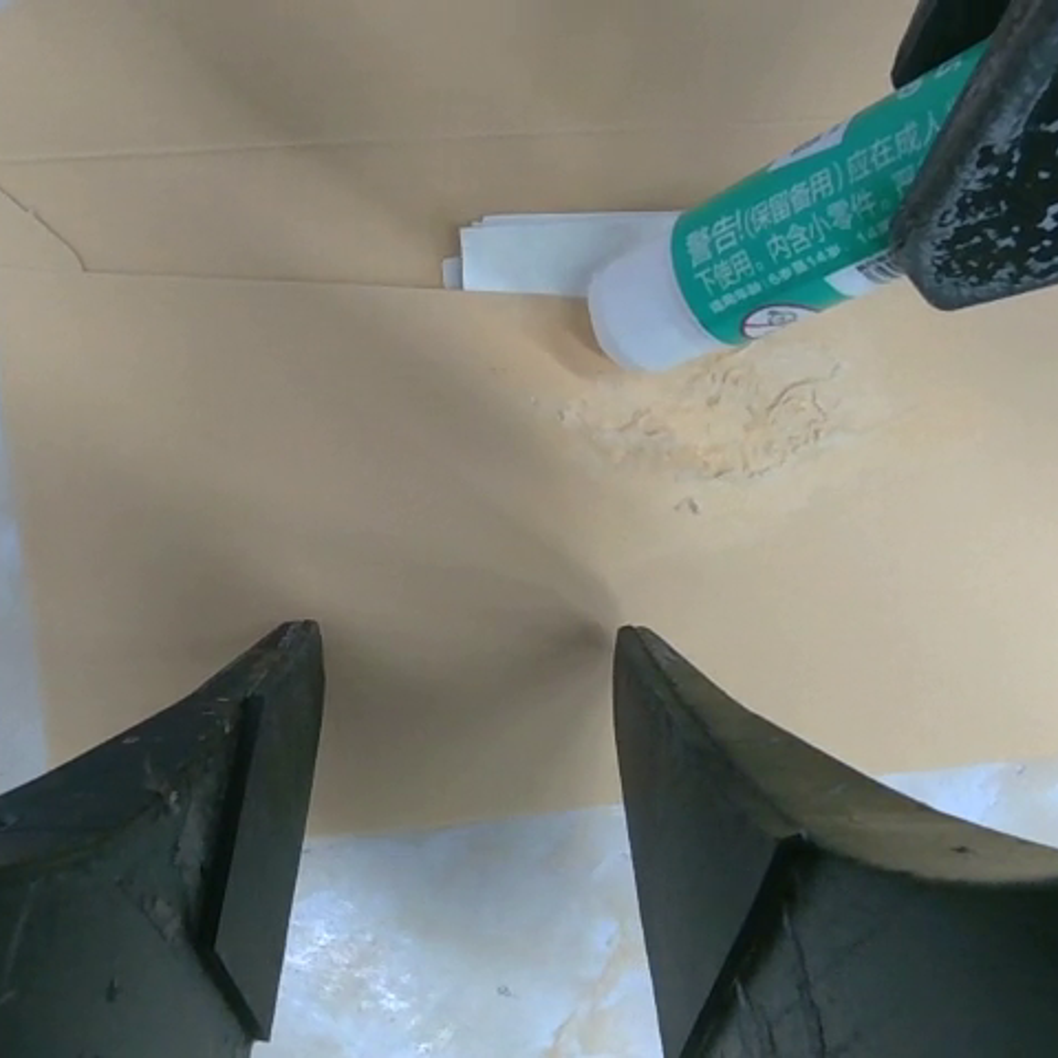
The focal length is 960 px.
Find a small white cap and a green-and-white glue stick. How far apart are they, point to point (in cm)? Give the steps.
Small white cap: at (646, 329), depth ≈ 13.3 cm
Green-and-white glue stick: at (776, 252), depth ≈ 11.2 cm
Offset across the image ≈ 1.3 cm
Depth offset = 13.3 - 11.2 = 2.1 cm
Distance = sqrt(offset across the image^2 + depth offset^2) = sqrt(1.3^2 + 2.1^2) = 2.5 cm
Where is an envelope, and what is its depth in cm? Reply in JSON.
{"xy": [953, 519], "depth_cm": 16.3}
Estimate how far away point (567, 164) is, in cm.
14.9
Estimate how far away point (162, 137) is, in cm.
14.2
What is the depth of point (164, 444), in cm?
14.8
